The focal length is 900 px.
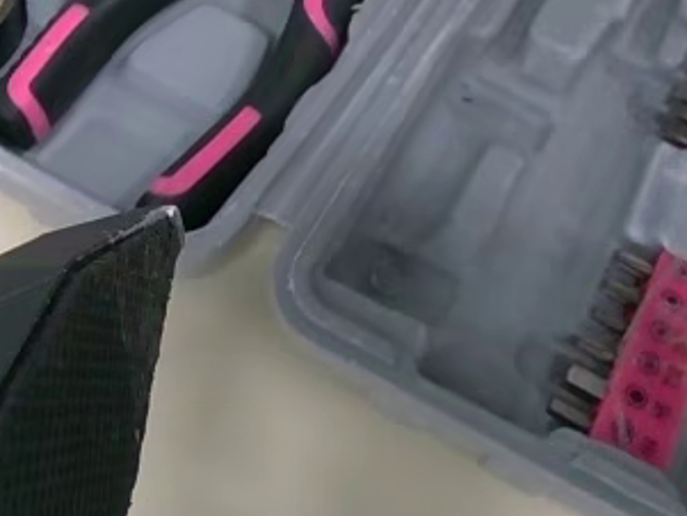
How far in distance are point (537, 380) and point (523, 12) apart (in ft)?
0.305

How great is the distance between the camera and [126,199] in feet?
0.602

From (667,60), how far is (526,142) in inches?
1.95

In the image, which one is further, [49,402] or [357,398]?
[357,398]

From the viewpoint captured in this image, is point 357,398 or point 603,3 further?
point 603,3

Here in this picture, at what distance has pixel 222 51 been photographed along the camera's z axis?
0.204 meters

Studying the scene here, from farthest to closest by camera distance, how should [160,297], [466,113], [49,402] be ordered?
[466,113]
[160,297]
[49,402]

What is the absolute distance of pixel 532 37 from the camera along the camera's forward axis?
0.214m

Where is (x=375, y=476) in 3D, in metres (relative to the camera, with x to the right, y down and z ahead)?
(0.006, 0.040, 0.171)

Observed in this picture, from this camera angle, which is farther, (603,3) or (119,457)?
(603,3)

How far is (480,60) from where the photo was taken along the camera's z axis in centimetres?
20.9

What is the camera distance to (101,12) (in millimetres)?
191

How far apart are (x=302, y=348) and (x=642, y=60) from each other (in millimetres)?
114

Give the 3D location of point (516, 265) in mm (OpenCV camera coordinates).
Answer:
(37, 2, 192)

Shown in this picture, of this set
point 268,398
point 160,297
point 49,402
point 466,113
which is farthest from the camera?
point 466,113

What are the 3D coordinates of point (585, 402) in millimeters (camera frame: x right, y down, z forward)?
(47, 28, 173)

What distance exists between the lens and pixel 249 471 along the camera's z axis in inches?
6.61

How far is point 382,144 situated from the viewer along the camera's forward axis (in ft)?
0.611

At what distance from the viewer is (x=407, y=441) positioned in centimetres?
17.5

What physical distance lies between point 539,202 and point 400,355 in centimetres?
5.7

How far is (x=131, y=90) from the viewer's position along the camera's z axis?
7.73 inches

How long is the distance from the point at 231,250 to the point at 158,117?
3.6cm
